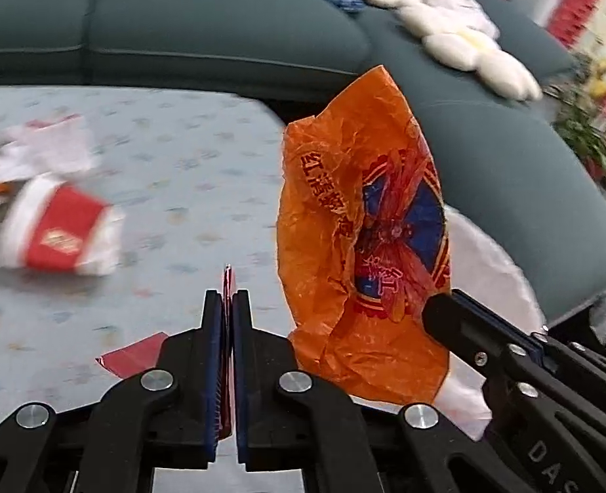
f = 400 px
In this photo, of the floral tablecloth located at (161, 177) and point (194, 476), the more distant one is the floral tablecloth located at (161, 177).
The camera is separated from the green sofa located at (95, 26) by 65 centimeters.
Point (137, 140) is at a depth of 39 centimeters.
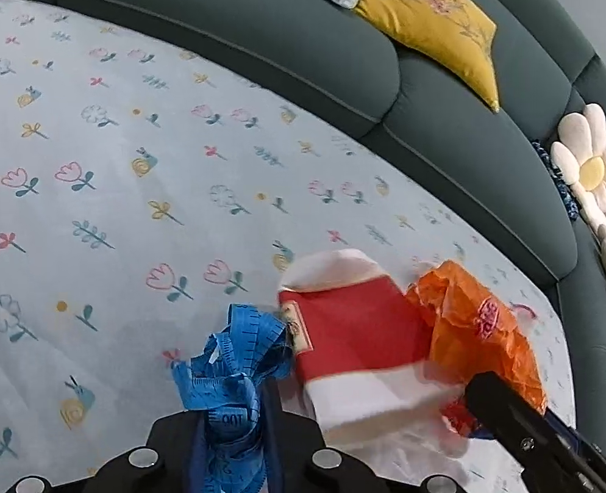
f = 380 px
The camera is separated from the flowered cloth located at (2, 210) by 14 centimeters.
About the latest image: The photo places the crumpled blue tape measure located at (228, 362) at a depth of 12 centimeters.
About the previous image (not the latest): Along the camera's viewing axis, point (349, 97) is 18 centimeters out.
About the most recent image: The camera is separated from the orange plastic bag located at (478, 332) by 13 centimeters.
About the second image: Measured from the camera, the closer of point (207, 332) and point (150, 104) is point (207, 332).
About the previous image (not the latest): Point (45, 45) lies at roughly 61 centimeters from the camera.
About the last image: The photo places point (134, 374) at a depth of 14 centimeters.
